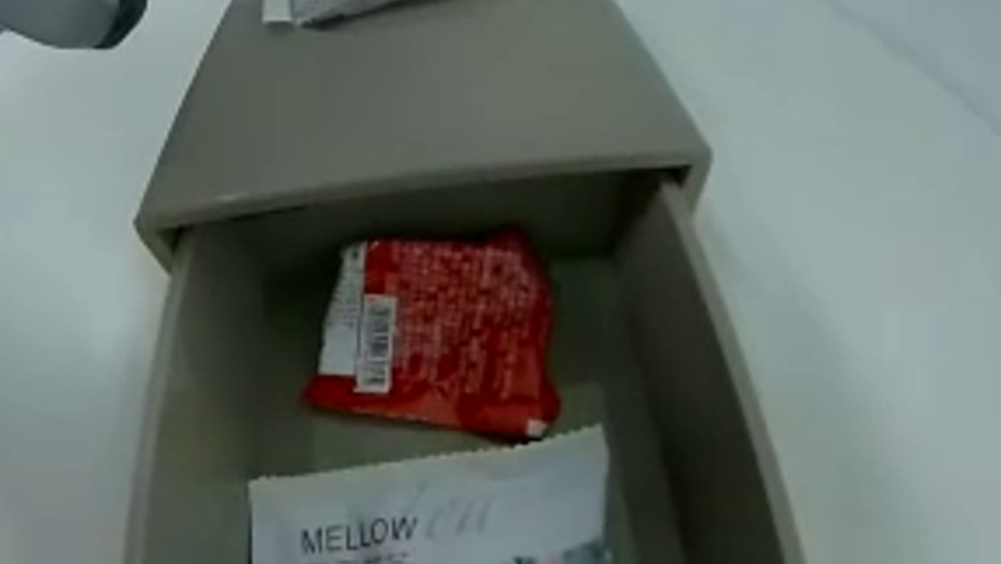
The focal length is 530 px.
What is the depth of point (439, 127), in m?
0.10
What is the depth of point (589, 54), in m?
0.12
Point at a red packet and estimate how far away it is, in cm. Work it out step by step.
Location: (435, 334)
Opposite edges: (323, 334), (547, 334)
Size in the image = 547 − 323 = 224 px
Real size ≈ 5.8 cm
Depth = focal length × real size ÷ size in the image = 530 × 5.8 ÷ 224 = 13.7 cm
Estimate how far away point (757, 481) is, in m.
0.08
